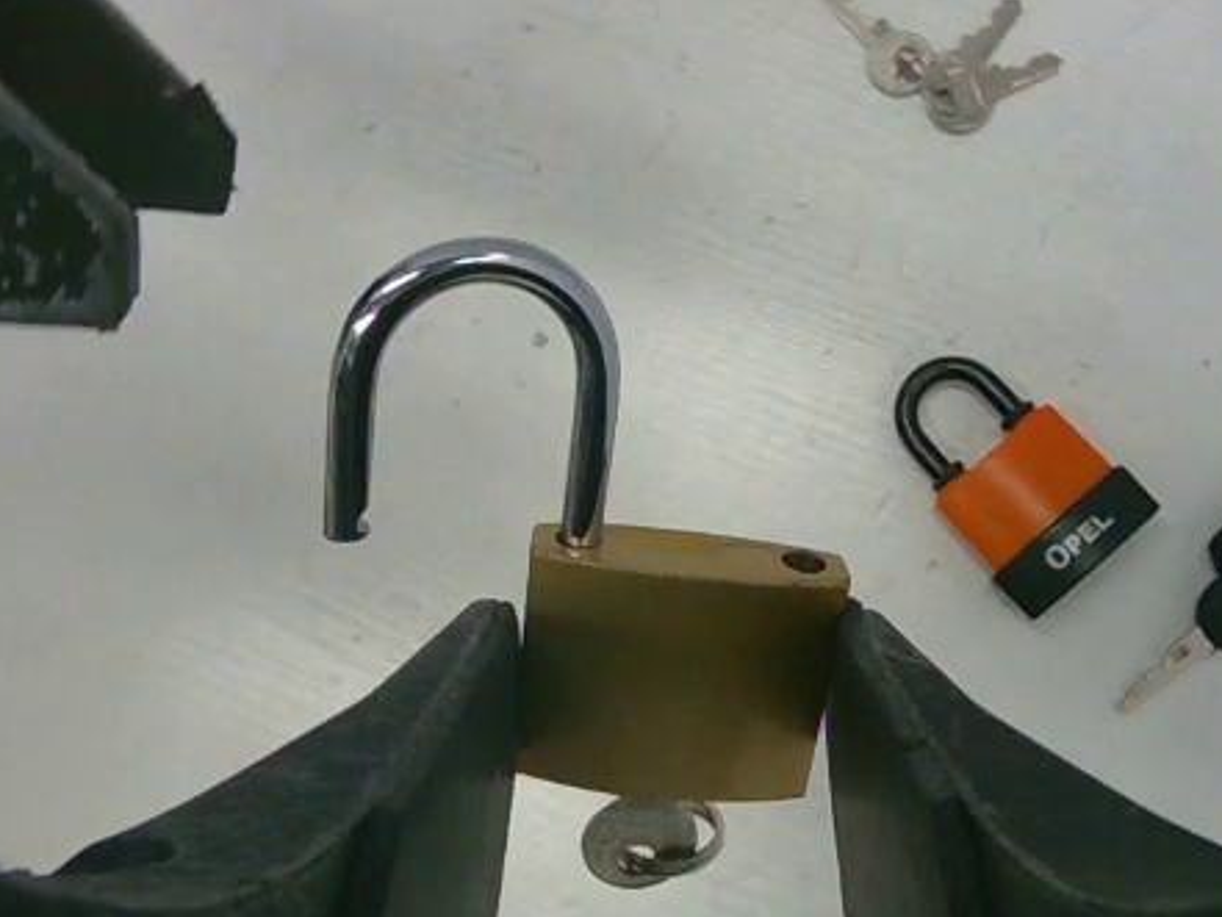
The maximum extent of the orange padlock at pixel 1043,508 is roughly 2.8 in.
The estimated width of the orange padlock at pixel 1043,508 is 1.6 in.
Between the brass padlock at pixel 674,619 and the orange padlock at pixel 1043,508, the lens is nearest to the brass padlock.
In this image, the depth of the key at pixel 896,45 is roughly 13.8 in.
